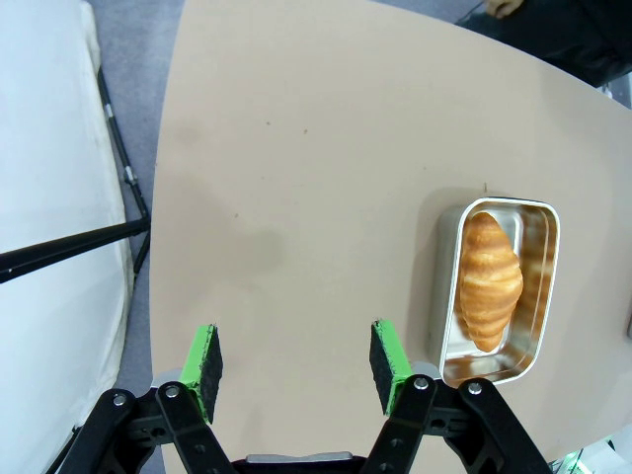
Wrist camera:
**Question:** Is pixel [242, 290] less than 80 centimeters out from the lens?
**Answer:** yes

**Question:** closer to camera: pixel [237, 286] or pixel [575, 367]?
**Answer:** pixel [237, 286]

**Question:** How far is pixel [289, 150] from me, looking through this camera in centimetres?
**Answer:** roughly 31.1 centimeters

**Question:** Is it the case that pixel [550, 453] is closer to the camera than pixel [602, 169]?
**Answer:** no

**Question:** Q: distance between pixel [237, 286] and pixel [602, 169] in centimetres?
**Answer:** roughly 48.4 centimeters

